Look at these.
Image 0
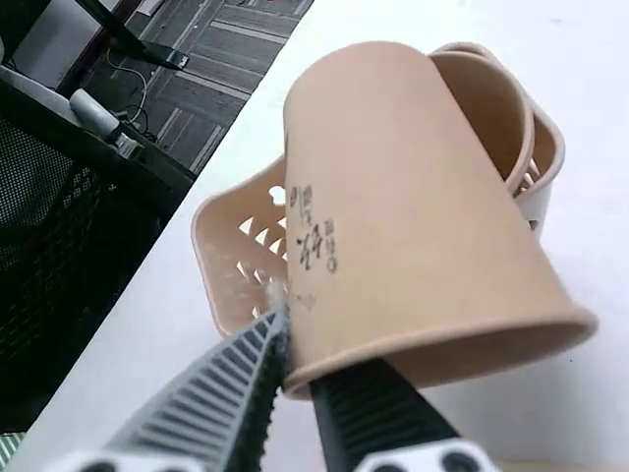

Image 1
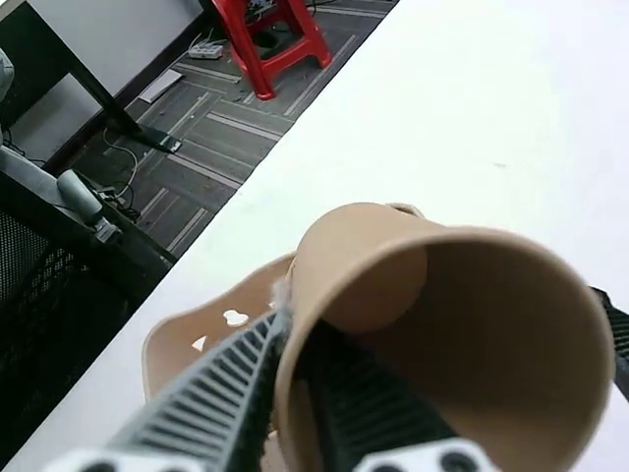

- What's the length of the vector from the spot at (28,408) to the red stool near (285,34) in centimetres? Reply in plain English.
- About 147.9 centimetres.
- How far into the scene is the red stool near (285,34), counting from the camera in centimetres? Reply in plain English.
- 167.8 centimetres, roughly.
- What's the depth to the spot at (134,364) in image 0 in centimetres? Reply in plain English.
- Somewhere near 35.1 centimetres.
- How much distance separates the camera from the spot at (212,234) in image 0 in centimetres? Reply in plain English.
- Its depth is about 20.9 centimetres.
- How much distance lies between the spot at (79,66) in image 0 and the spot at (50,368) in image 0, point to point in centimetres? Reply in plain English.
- Close to 143.8 centimetres.
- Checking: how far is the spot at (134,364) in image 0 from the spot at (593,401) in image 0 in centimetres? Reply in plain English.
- About 30.9 centimetres apart.
